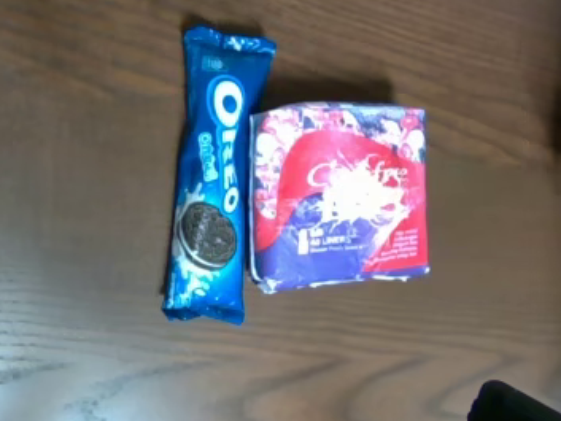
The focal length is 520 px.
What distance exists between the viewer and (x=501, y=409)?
0.090 meters

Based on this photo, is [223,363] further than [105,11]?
Yes

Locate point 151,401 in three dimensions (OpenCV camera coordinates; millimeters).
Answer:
(-93, 138, 359)

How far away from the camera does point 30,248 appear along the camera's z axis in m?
0.317

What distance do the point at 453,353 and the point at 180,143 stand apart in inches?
12.23

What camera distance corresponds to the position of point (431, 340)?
0.468 meters

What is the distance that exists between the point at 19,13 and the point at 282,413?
13.49 inches

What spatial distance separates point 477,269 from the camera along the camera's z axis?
19.08 inches

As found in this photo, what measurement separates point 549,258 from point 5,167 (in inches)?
19.06

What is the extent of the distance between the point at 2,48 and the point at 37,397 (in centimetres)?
22.7

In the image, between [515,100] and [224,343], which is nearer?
[224,343]

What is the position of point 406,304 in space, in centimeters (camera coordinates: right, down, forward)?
(10.5, 8.1, 45.3)

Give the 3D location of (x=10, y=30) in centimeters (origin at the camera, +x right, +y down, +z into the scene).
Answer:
(-16.7, -11.1, 30.4)

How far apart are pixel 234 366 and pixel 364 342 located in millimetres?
116

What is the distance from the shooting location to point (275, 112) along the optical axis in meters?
0.332

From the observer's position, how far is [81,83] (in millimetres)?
325

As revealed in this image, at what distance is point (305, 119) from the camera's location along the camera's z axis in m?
0.339

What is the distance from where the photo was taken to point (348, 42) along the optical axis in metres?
0.410

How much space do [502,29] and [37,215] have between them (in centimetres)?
41.4

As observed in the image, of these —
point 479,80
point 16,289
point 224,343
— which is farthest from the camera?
point 479,80

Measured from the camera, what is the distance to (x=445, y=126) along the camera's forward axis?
1.498 ft

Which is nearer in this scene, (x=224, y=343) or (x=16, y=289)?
(x=16, y=289)

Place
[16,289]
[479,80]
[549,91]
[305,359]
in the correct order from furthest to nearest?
1. [549,91]
2. [479,80]
3. [305,359]
4. [16,289]
